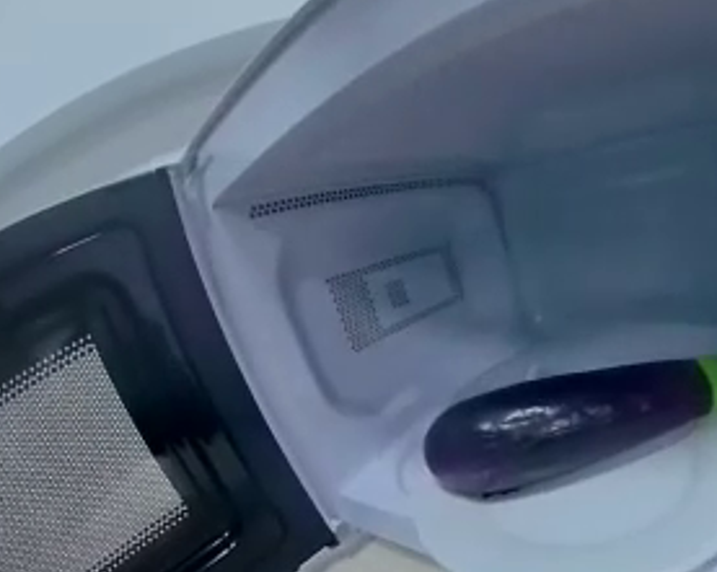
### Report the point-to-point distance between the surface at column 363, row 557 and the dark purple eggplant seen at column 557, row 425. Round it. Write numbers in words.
Eighteen centimetres

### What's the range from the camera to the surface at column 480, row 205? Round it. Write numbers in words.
Thirty-six centimetres

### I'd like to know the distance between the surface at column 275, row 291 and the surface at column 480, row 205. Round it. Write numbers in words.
Twenty-one centimetres

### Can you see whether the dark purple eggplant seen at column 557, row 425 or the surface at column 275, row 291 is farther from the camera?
The surface at column 275, row 291

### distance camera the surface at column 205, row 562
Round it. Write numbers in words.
Twenty-one centimetres

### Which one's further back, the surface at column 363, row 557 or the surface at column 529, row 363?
The surface at column 529, row 363

